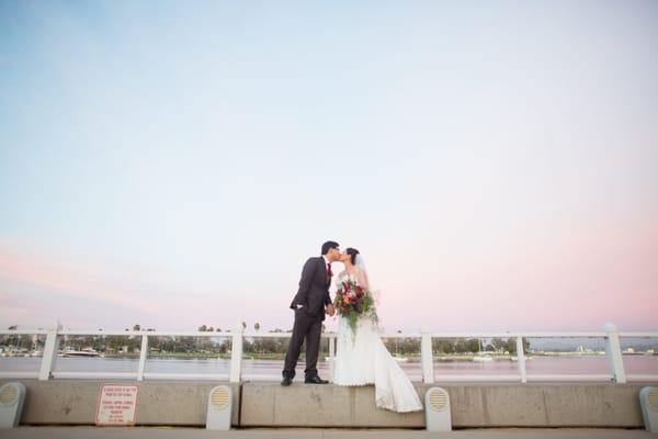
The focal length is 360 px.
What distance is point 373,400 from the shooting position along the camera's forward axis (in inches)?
207

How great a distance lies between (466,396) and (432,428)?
74 centimetres

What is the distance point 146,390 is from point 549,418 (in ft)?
19.8

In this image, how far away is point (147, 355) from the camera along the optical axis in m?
6.02

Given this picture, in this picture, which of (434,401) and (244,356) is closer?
(434,401)

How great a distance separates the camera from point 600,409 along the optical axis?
5.32 meters

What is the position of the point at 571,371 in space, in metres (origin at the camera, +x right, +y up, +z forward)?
(4.94, -3.09, 7.37)

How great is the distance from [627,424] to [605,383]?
558 mm

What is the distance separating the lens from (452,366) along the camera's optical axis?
18.4 meters

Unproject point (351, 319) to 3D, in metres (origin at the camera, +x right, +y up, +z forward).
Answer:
(0.34, -1.52, 5.50)

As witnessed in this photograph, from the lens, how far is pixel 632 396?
5328 millimetres

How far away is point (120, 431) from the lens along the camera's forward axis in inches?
197

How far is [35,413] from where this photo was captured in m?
5.52

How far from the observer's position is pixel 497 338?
583 cm

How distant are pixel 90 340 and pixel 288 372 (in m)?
3.75

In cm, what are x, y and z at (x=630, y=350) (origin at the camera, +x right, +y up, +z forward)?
(483, -210, 582)

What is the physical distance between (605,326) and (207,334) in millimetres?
6464

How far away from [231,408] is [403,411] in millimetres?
2451

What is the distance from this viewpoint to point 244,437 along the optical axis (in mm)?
4547

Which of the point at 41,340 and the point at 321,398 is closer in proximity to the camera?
the point at 321,398
